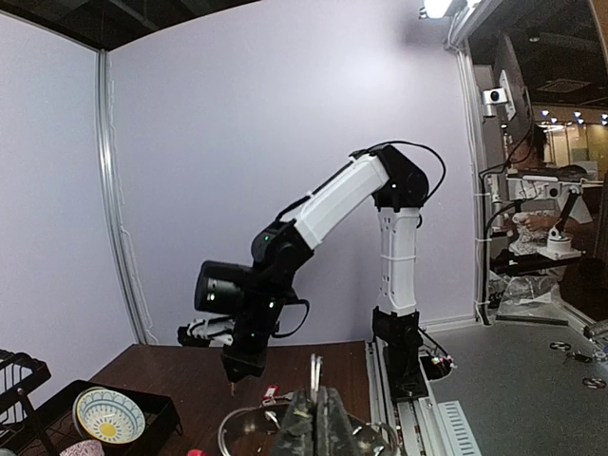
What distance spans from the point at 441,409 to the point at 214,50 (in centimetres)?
97.3

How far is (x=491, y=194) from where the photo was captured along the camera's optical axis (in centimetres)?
69.6

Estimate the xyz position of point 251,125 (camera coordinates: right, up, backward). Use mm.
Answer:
(-156, 280, -760)

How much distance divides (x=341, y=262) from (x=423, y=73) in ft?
1.680

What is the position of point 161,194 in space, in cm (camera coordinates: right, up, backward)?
(-42.7, 12.1, -82.3)

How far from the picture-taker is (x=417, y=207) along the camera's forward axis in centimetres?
52.6

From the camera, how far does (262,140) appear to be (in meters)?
0.763

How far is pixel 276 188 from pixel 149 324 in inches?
23.75

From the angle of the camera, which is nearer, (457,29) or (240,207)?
(457,29)

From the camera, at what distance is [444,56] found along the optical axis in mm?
668

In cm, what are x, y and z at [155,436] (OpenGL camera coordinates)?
(-25.3, -31.9, -40.1)

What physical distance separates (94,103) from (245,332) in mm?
865

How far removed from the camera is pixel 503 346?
607mm

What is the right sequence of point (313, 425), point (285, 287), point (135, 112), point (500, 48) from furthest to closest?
point (135, 112)
point (500, 48)
point (285, 287)
point (313, 425)

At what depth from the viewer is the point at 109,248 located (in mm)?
833

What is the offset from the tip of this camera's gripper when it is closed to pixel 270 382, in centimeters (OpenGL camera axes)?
(-9.3, -25.8, -53.9)

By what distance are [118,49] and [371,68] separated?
781mm

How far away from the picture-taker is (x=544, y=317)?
657 millimetres

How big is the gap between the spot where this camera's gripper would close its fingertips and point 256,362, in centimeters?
38.3

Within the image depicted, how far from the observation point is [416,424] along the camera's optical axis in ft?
1.471

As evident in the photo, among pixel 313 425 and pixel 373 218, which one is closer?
pixel 313 425

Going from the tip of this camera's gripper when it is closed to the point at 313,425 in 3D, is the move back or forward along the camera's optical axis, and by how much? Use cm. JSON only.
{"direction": "back", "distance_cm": 2.3}

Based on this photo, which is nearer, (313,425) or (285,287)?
(313,425)

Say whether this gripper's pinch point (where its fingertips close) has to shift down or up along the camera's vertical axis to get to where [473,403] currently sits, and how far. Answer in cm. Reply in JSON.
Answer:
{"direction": "down", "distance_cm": 23.8}

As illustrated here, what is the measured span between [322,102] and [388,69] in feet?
0.600

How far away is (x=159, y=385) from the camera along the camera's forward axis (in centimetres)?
62.9

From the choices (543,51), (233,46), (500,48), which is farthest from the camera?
(543,51)
